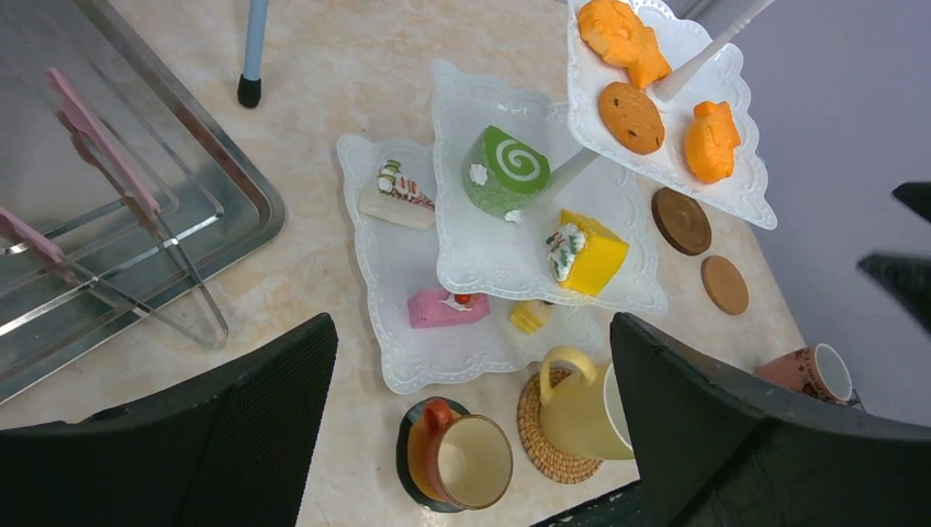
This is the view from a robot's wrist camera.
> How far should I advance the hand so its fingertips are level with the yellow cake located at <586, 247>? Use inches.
5
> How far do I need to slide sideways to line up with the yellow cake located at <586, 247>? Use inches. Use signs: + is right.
3
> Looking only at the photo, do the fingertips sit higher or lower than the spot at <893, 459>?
higher
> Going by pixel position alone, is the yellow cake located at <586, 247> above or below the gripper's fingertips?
above
